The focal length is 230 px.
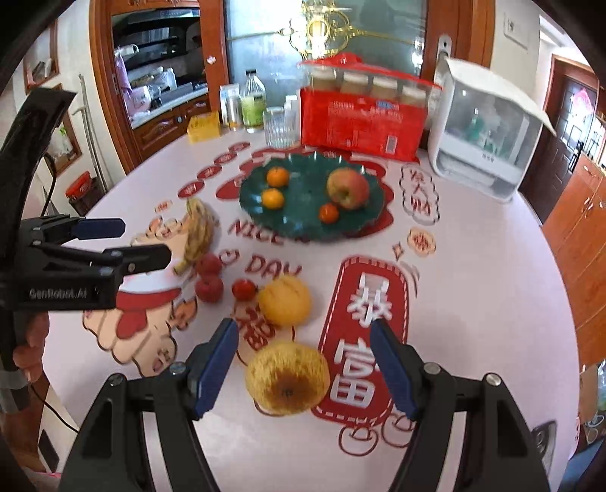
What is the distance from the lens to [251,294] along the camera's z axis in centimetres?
25.6

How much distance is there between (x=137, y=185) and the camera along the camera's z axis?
0.454 meters

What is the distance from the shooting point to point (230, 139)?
23.01 inches

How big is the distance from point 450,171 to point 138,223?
698 mm

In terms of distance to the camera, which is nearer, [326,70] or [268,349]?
[268,349]

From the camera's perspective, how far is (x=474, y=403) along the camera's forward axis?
0.056 m

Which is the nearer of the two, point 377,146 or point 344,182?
point 344,182

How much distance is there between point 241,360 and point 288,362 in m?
0.081

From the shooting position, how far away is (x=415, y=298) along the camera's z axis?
268mm

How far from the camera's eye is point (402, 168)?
0.478 meters

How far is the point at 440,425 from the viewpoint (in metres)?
0.046

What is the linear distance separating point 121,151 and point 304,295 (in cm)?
143.3

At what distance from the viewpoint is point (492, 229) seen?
356 mm

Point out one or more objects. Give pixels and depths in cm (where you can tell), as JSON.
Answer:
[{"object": "green plate", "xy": [299, 223], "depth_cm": 33.8}, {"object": "glass", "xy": [278, 127]}, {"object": "yellow box", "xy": [205, 129], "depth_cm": 57.2}, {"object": "white box-shaped appliance", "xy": [485, 151], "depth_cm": 34.7}]

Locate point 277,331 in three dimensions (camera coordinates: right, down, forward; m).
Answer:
(-0.028, 0.078, 0.244)

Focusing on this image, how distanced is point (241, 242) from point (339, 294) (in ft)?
0.522

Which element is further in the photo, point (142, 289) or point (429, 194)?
point (429, 194)

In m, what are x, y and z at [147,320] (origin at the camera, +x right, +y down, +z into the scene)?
(-0.203, 0.078, 0.243)
